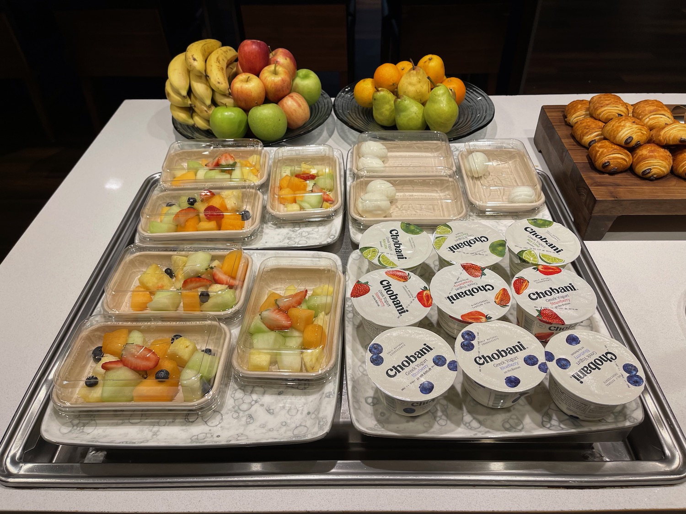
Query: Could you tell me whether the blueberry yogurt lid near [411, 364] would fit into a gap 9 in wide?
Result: Yep.
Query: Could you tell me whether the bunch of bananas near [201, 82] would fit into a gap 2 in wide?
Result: Nope.
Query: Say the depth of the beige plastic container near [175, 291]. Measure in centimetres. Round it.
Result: About 71 cm from the camera.
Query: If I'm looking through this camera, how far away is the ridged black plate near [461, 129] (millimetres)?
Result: Looks like 961 mm.
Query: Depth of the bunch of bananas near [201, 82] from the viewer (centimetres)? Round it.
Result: Roughly 96 cm.
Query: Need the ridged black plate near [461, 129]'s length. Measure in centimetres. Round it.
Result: Estimated 27 cm.
